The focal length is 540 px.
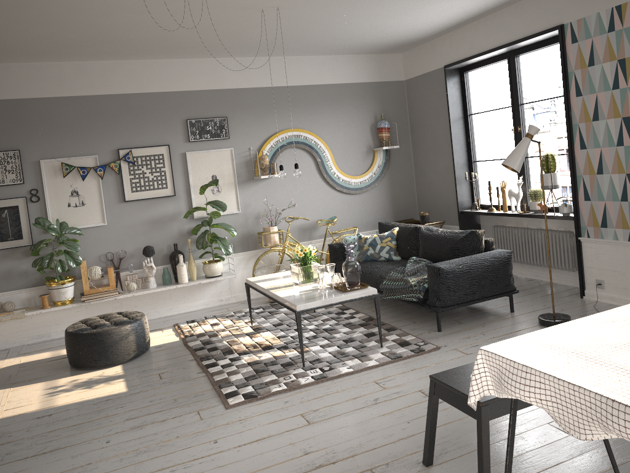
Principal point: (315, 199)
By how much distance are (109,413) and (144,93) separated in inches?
148

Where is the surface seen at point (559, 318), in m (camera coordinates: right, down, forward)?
(2.06, 1.00, 4.58)

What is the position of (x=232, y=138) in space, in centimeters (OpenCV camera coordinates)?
(-102, -75, 673)

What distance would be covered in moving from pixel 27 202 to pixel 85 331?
190 centimetres

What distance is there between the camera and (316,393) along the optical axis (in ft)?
12.3

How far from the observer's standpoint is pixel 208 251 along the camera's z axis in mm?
6396

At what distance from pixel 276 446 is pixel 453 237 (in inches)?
115

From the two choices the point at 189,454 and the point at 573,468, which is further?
the point at 189,454

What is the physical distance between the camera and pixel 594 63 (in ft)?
16.0

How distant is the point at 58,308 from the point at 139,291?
83 cm

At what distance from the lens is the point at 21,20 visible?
14.6ft

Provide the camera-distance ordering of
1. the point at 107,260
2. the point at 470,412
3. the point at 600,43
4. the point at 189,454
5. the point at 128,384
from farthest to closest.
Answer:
the point at 107,260
the point at 600,43
the point at 128,384
the point at 189,454
the point at 470,412

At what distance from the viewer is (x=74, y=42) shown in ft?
17.3

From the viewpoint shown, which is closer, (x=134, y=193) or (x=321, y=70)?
(x=134, y=193)

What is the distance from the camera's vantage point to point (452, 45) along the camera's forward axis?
6.65 meters

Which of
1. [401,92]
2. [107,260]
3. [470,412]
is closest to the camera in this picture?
[470,412]

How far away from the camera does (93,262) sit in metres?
6.12

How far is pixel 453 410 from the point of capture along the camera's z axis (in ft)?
10.8

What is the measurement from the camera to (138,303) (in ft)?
20.7

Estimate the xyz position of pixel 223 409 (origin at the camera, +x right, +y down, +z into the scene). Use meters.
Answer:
(-0.62, 1.41, 3.67)

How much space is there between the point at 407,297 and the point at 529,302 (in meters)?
1.32

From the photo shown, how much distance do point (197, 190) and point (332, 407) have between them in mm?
3695
